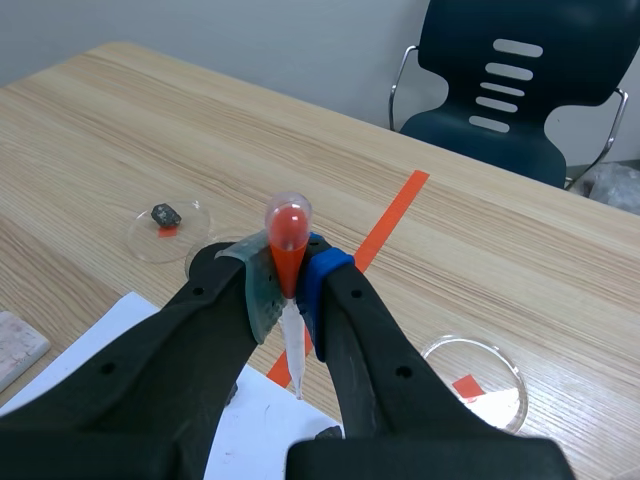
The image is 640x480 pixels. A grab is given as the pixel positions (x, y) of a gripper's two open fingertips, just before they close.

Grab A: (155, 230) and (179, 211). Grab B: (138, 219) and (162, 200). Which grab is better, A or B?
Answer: A

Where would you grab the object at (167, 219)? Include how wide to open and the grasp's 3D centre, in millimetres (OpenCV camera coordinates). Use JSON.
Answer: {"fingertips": [[151, 230], [182, 209]], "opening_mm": 43, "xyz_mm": [-180, -20, 441]}

